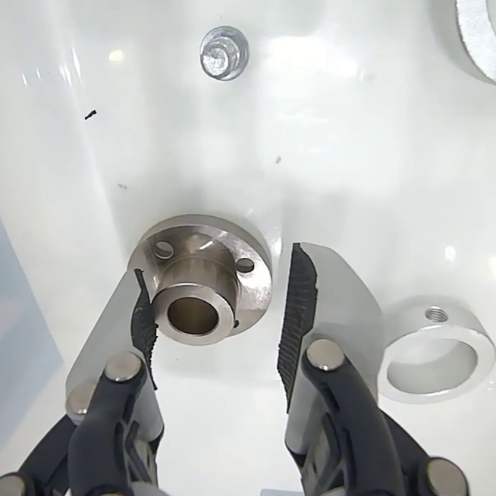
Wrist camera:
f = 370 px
Give me the range from the camera to the bolt. Answer in inches. The bolt has a depth from the camera of 3.8 inches.
Give me the range from the camera to the flanged bushing. Answer in inches. The flanged bushing has a depth from the camera of 5.0 inches.
Measure the width of the bolt from the image. Answer in inches. A gripper closing on the bolt needs an opening of about 0.5 inches.
